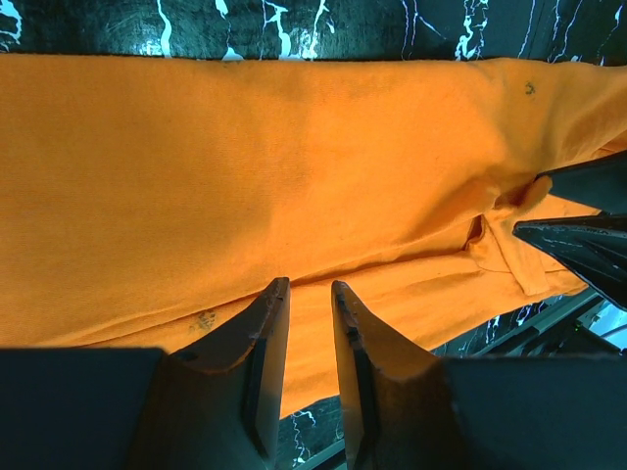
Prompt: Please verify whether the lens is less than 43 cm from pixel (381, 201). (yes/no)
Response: yes

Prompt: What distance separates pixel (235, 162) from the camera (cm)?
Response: 14.9 cm

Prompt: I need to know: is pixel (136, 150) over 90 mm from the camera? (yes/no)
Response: yes

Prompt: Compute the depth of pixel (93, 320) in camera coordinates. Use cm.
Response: 14.9 cm

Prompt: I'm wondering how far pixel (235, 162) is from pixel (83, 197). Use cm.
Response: 5.4 cm

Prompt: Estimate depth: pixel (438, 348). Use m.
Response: 0.348 m

